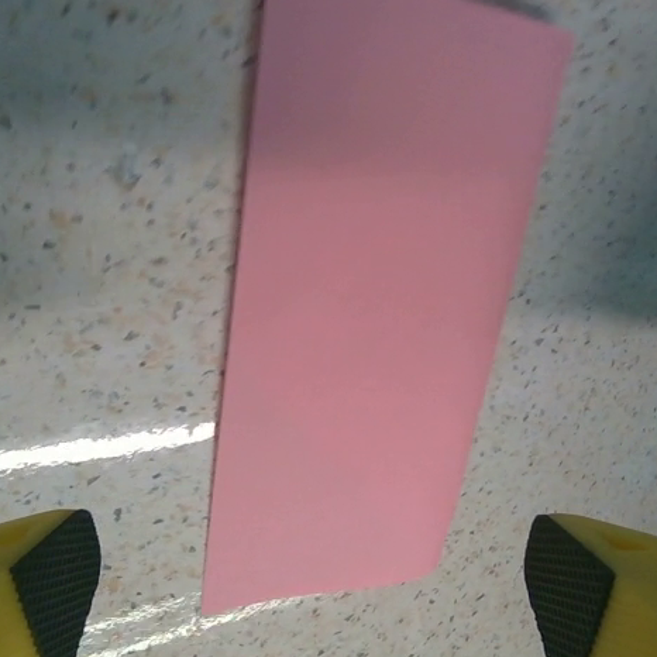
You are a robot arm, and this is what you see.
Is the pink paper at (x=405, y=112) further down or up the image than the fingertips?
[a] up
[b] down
[a]
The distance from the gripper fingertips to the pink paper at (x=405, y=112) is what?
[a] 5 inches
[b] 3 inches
[a]
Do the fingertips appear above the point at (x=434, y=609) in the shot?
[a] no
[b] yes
[b]
